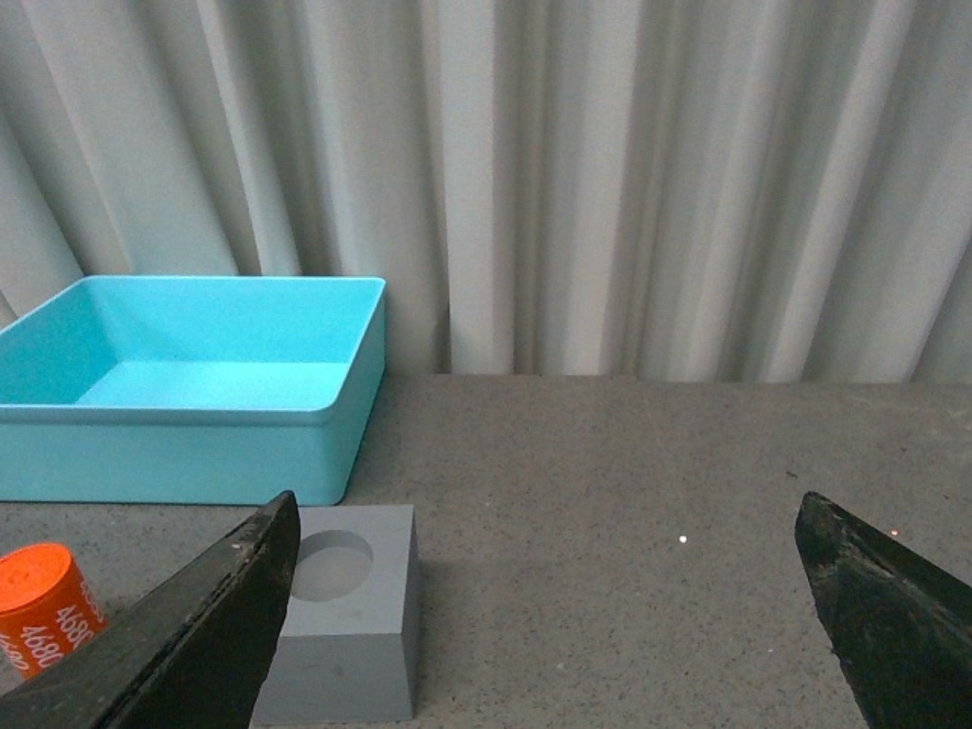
which closer to fingertip, the round-recess cube or the cylinder
Reply in plain English. Considering the round-recess cube and the cylinder, the one nearest the gripper tips turns out to be the round-recess cube.
